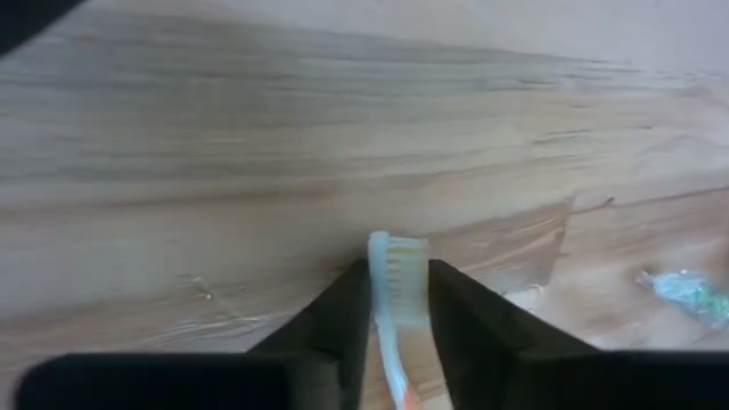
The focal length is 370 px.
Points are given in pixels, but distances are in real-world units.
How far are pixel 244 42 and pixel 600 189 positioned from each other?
142 mm

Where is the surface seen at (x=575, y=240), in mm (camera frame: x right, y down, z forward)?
(88, 13, 154)

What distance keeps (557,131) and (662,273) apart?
0.463ft

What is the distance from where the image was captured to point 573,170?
135 mm

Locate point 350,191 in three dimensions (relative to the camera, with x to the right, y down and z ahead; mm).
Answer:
(-4, -5, 99)

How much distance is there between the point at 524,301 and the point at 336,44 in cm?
12.8

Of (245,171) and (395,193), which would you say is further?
(395,193)

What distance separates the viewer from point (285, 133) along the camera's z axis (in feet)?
0.28

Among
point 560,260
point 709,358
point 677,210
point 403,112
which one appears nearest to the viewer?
point 709,358

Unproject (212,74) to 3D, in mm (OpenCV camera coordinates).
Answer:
(-31, -27, 75)

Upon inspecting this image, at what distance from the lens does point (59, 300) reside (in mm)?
79

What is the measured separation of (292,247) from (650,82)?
0.14 meters

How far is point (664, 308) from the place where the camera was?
0.731ft

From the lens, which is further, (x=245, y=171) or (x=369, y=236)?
(x=369, y=236)

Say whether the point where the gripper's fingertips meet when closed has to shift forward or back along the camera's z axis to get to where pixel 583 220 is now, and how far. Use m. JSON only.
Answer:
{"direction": "forward", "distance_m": 0.041}

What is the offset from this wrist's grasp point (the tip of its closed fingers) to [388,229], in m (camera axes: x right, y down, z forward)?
(-0.004, -0.013, 0.000)

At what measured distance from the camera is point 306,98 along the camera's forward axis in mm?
85

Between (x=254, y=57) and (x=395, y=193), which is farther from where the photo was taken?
(x=395, y=193)

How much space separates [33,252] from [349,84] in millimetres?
75

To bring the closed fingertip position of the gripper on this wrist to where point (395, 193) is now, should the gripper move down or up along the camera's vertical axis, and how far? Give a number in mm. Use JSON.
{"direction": "up", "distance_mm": 24}

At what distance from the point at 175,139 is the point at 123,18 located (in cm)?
2.3

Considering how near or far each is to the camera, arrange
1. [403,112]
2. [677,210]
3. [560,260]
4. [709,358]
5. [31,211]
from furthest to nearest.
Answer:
[677,210] > [560,260] > [403,112] > [31,211] > [709,358]

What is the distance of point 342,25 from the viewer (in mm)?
82

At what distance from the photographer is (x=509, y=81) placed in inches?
4.23

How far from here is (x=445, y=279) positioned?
90 mm

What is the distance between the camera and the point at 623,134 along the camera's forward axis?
0.460ft

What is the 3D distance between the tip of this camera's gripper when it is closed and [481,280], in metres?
0.04
